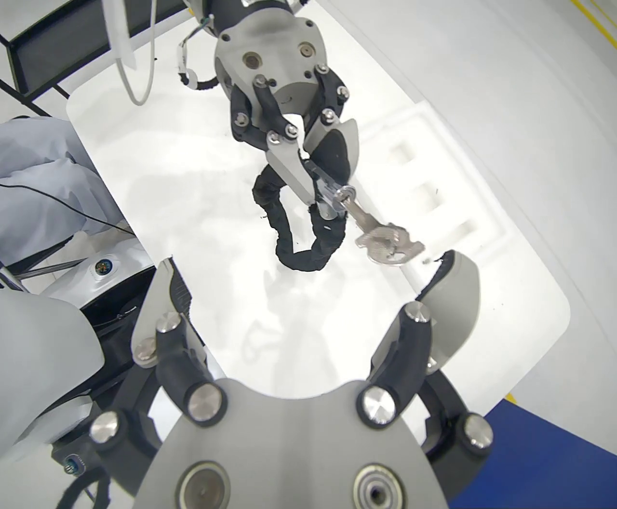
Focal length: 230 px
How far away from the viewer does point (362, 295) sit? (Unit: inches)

Estimated at 16.1 inches.

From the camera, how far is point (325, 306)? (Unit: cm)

Roughly 40.5 centimeters.

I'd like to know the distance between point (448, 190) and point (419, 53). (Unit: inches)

Looks like 48.6 inches.

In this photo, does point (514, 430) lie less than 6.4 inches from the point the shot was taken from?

No

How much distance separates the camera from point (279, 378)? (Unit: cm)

The depth is 38.6 centimeters.

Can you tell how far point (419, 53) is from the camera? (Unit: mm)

1143 millimeters from the camera.

